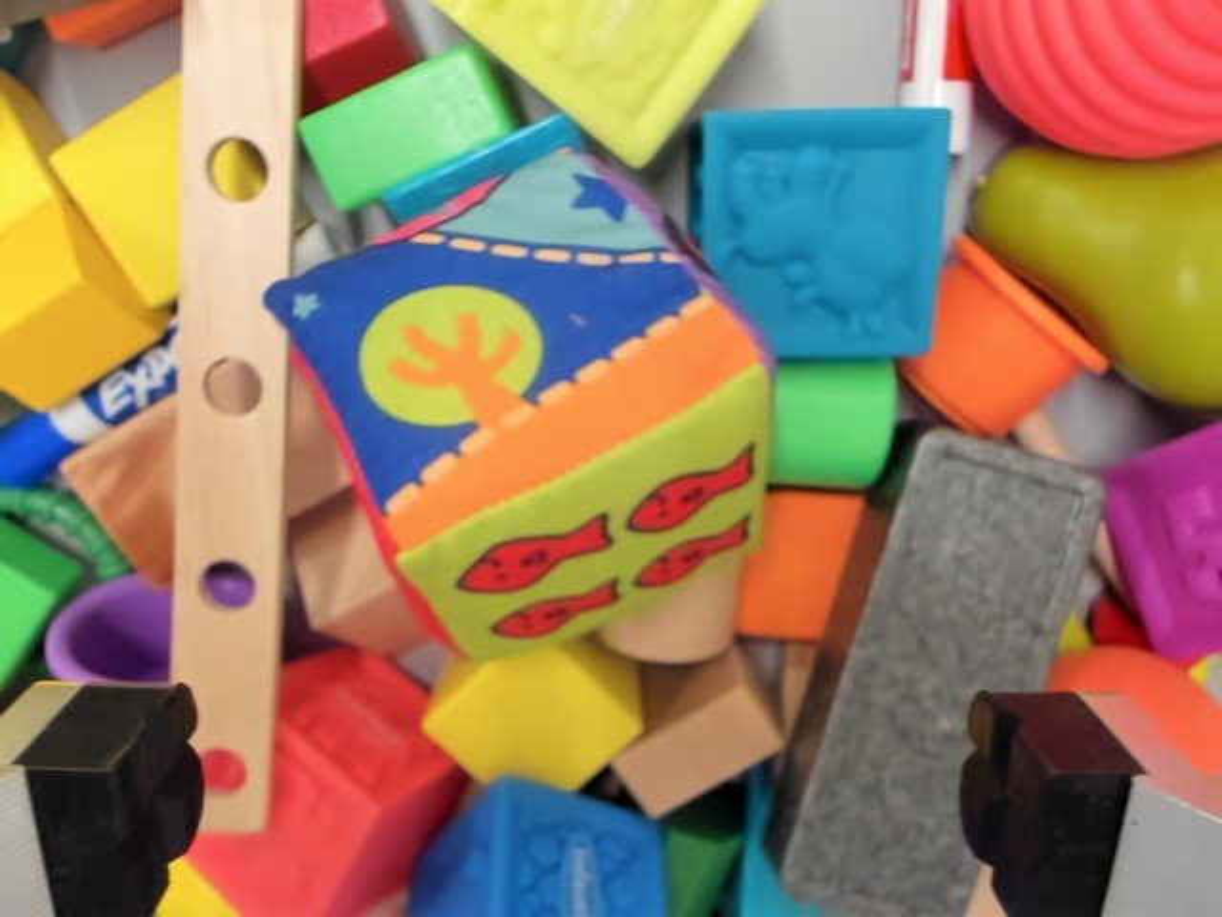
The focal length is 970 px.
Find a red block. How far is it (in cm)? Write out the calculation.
Location: (354, 48)
Edges: (304, 57), (417, 57)
Apparent span = 417 − 304 = 113 px
Actual span ≈ 2.6 cm
Distance = focal length × actual span / apparent span = 970 × 2.6 / 113 = 22.3 cm
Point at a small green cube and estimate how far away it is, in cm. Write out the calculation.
Location: (434, 113)
Edges: (318, 169), (498, 80)
Apparent span = √((498 − 318)² + (169 − 80)²) = 201 px
Actual span ≈ 4.7 cm
Distance = focal length × actual span / apparent span = 970 × 4.7 / 201 = 22.7 cm
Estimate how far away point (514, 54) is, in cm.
20.3
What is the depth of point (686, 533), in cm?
20.6
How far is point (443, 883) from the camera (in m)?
0.265
